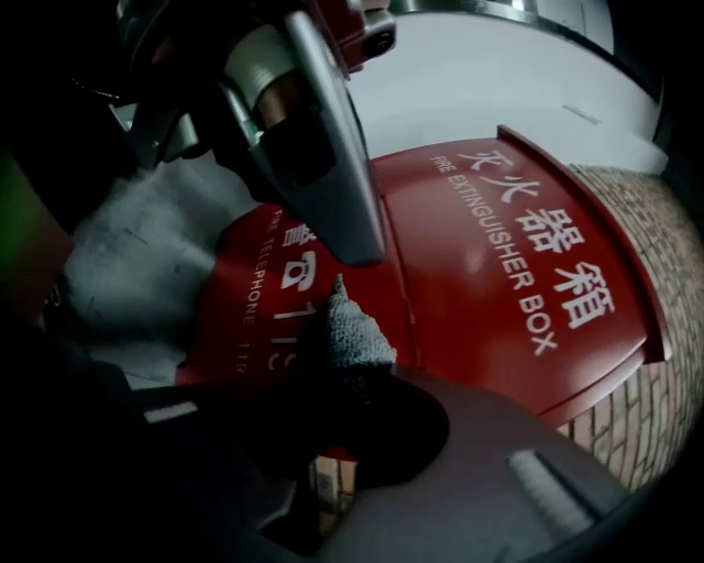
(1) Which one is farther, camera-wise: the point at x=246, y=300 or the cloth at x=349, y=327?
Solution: point at x=246, y=300
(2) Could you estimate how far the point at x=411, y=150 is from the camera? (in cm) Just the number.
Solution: 20.4
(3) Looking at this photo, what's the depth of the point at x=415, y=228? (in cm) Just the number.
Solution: 13.8
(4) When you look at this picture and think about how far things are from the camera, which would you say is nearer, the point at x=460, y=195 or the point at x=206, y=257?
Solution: point at x=460, y=195
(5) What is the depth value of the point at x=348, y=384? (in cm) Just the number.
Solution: 7.6
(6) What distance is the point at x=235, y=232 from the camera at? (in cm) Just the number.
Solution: 28.5
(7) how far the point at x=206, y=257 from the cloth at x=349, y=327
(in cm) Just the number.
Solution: 35.1
